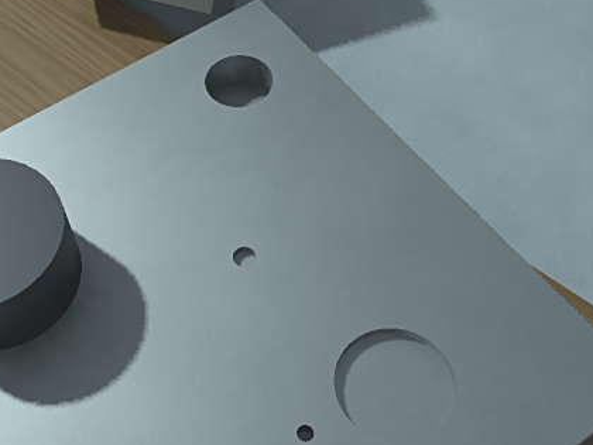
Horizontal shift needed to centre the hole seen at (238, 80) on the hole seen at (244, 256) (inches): 3.0
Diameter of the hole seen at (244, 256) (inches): 0.3
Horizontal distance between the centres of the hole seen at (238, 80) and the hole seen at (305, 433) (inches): 5.5
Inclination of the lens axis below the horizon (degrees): 58
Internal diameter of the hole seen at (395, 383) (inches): 1.4
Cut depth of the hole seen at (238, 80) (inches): 0.6
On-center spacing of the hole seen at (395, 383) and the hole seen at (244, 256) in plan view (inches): 2.5
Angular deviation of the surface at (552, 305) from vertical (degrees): 90
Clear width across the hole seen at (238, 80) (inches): 1.0
